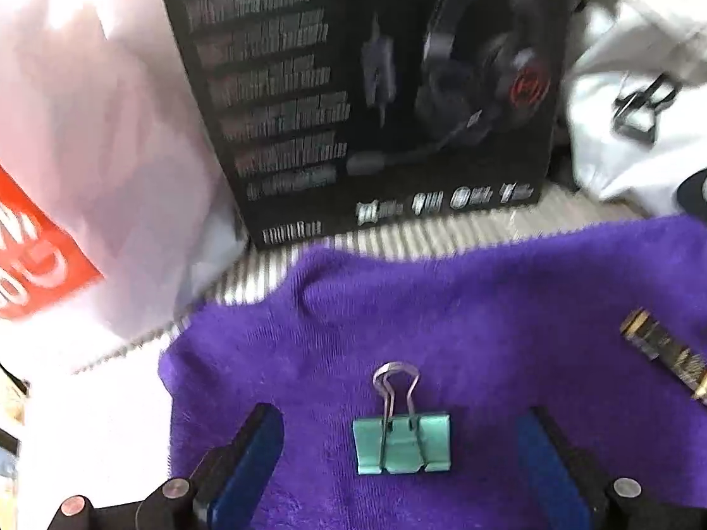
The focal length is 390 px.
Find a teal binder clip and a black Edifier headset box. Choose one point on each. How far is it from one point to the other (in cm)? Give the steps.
Teal binder clip: pixel (394, 444), depth ≈ 16.2 cm
Black Edifier headset box: pixel (369, 28), depth ≈ 15.3 cm
Gap in the image plane ≈ 19.6 cm
Depth gap = 16.2 - 15.3 = 0.9 cm
Distance = sqrt(gap in the image plane^2 + depth gap^2) = sqrt(19.6^2 + 0.9^2) = 19.6 cm
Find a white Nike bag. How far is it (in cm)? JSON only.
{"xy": [692, 139], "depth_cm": 17.9}
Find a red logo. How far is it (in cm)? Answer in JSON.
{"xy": [527, 90], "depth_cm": 19.5}
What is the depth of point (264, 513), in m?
0.156
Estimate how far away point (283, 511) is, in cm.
15.7
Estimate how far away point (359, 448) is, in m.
0.163
